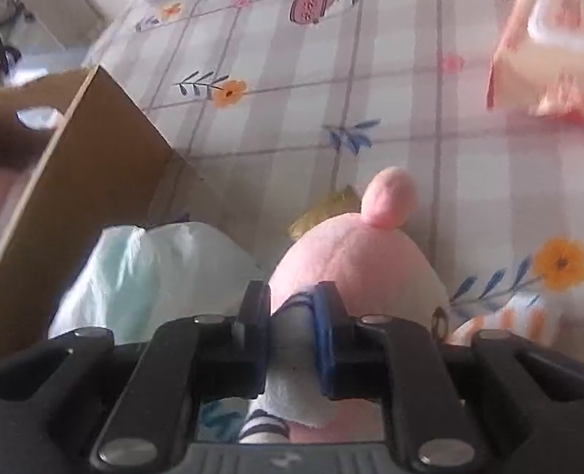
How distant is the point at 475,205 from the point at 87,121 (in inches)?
12.55

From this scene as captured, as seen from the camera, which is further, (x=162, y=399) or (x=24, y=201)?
(x=24, y=201)

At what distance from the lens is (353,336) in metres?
0.100

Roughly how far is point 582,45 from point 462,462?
36.6 cm

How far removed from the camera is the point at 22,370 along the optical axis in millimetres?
77

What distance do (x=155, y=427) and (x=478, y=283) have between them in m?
0.311

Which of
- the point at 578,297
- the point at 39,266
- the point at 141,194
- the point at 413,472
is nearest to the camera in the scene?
the point at 413,472

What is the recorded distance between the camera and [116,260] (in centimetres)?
32.4

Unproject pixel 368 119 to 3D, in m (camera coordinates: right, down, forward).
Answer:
(0.066, -0.100, 0.452)

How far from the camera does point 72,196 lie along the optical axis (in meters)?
0.420

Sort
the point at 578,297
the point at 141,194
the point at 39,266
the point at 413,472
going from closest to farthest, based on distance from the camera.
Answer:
the point at 413,472
the point at 578,297
the point at 39,266
the point at 141,194

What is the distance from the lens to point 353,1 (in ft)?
1.784

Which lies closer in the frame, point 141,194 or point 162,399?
point 162,399

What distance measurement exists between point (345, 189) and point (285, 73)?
0.639 feet

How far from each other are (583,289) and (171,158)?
391 mm

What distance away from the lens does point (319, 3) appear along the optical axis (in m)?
0.565

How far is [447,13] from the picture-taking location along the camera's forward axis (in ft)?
1.574

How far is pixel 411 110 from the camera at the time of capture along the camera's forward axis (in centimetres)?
43.7

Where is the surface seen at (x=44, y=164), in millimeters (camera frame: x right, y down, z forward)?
(-195, -54, 392)

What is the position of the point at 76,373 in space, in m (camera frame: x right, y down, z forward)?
(-0.033, 0.021, 0.076)

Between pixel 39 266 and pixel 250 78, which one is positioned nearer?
pixel 39 266

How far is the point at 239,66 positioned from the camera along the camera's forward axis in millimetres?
560

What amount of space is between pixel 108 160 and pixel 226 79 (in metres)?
0.171
